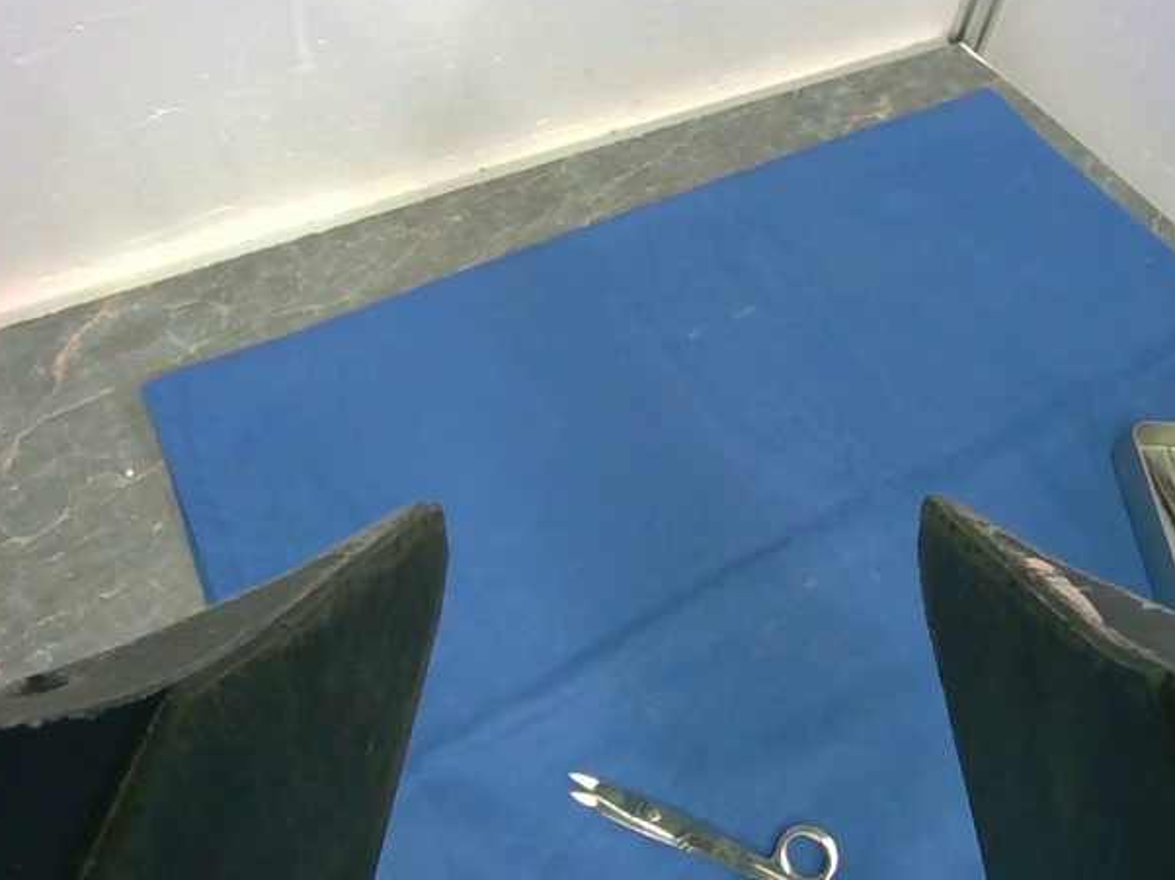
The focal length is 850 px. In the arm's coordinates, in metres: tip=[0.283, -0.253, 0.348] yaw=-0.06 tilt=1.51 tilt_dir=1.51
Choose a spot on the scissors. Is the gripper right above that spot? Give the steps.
Scissors: pixel (645, 816)
Going straight down, the gripper lands at: (634, 842)
Gap right in the image ≈ 0.004 m
Gap up in the image ≈ 0.011 m
Image right, in the arm's axes = (cos(yaw), sin(yaw)) = (cos(-0.06), sin(-0.06)) = (0.998, -0.060)
Image up, in the arm's axes = (-sin(yaw), cos(yaw)) = (0.060, 0.998)
Move = gap right * image right + gap up * image up = 0.004 * (0.998, -0.060) + 0.011 * (0.060, 0.998) = (0.005, 0.011) m
Target = tip + move = (0.283, -0.253) + (0.005, 0.011) = (0.288, -0.242) m
Distance to move = sqrt(0.005^2 + 0.011^2) = 0.012 m
Lined up (within 0.02 m)? 0.012 < 0.02, so yes
